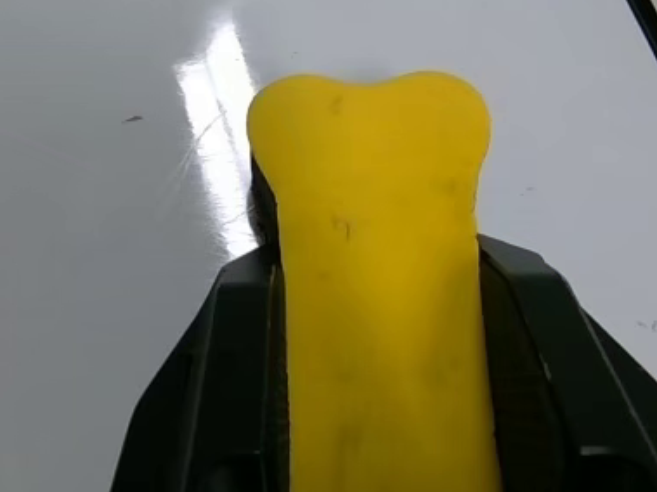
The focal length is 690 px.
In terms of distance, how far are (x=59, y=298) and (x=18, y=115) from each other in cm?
3.1

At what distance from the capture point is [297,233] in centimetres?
9.1

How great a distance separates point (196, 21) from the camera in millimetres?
116

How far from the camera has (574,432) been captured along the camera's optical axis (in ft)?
0.211

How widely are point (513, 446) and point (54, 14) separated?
98 mm

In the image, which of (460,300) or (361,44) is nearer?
(460,300)

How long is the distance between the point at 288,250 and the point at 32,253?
4.3cm

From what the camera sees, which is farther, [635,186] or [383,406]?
[635,186]

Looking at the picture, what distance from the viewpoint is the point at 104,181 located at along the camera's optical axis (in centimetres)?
10.8

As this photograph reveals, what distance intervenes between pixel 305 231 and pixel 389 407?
0.98 inches

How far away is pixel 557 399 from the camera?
0.221 ft

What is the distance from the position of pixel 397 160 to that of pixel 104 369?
5.3cm

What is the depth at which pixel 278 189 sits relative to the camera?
0.093 metres

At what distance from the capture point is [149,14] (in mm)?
116

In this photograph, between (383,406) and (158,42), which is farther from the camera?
(158,42)

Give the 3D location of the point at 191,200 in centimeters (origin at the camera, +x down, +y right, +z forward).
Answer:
(-0.7, -2.2, 11.0)

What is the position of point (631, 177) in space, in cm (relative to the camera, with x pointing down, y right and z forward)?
(-1.2, 5.2, 11.7)

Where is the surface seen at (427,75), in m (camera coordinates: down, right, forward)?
(-0.025, 0.014, 0.099)

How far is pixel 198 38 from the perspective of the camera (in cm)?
11.6

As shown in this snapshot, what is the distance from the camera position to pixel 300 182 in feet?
0.306
